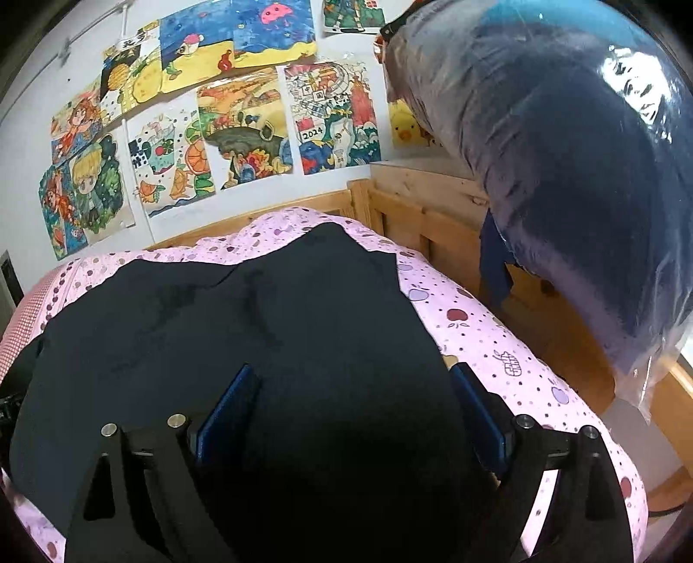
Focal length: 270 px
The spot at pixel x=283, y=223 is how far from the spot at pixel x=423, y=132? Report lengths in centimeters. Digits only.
61.9
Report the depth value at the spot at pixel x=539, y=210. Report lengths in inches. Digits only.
5.7
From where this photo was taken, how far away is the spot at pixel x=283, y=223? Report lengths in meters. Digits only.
0.498
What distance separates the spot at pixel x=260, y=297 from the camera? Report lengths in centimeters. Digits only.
16.8
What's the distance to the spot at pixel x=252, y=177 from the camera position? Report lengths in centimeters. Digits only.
71.5
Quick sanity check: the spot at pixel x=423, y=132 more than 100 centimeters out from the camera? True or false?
False
